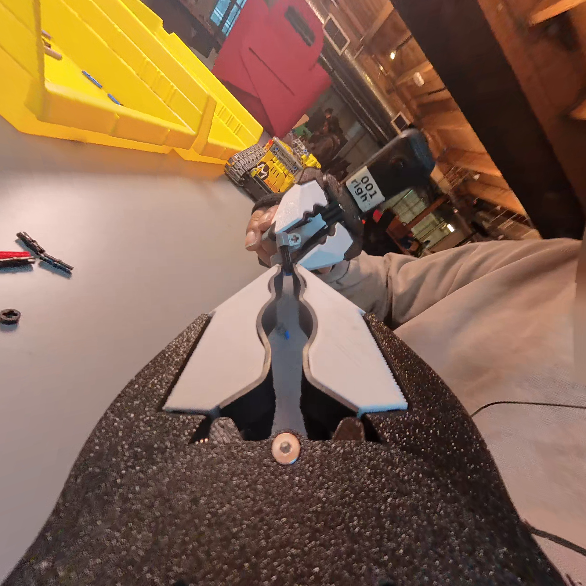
How much farther from the viewer is the yellow-and-grey brick model at column 273, row 168 than the surface at column 171, row 68, in m? Round it. Just the number. Answer: 0.15
What depth does the camera see the surface at column 564, row 489 at, in m? Round it. Just the number. Answer: 0.16
Does the surface at column 365, row 240 appear closer to the camera than the surface at column 519, row 503 in this picture? Return a boolean. Answer: False
The surface at column 439, row 277 is how far from the camera, in m? Round it. Just the number. Answer: 0.38
What's the length of the vector from the surface at column 365, row 240 to the yellow-and-grey brick model at column 273, row 168, in m? Round it. Just the number. Answer: 3.36
Estimate the real-world distance between the surface at column 194, row 4 and the surface at column 207, row 565. In m, please. Round it. Just the number. Answer: 4.40
Is the surface at column 207, row 565 located more distant from the camera compared to the surface at column 194, row 4? Return a boolean. Answer: False
